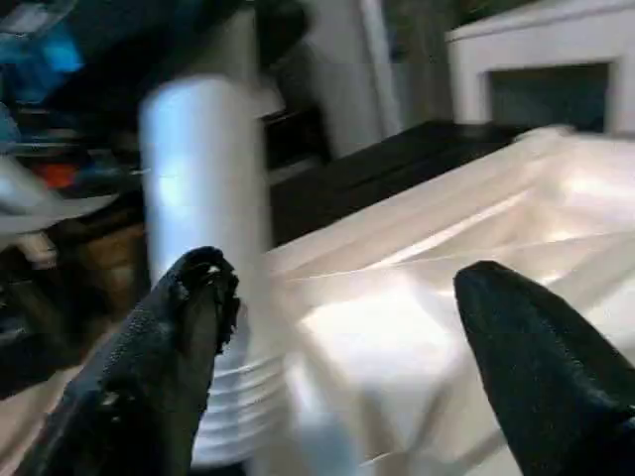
### Tell me the distance between the camera and the spot at pixel (153, 432). Use inches.
2.3

### Quick one: the spot at pixel (180, 365) or the spot at pixel (340, 357), which is farther out from the camera?
spot at pixel (340, 357)

### What's the camera depth reading for the spot at pixel (304, 348) (inches)?
11.3

### Could you figure out which of the spot at pixel (595, 288) and the spot at pixel (527, 382) is farther away?
spot at pixel (595, 288)

### The spot at pixel (527, 382) is how far from the spot at pixel (304, 348) (inches)?
9.0

### distance camera the spot at pixel (555, 350)
Use inches.
2.6

### The spot at pixel (595, 288) is how far from the spot at pixel (153, 432) (inches)?
12.7

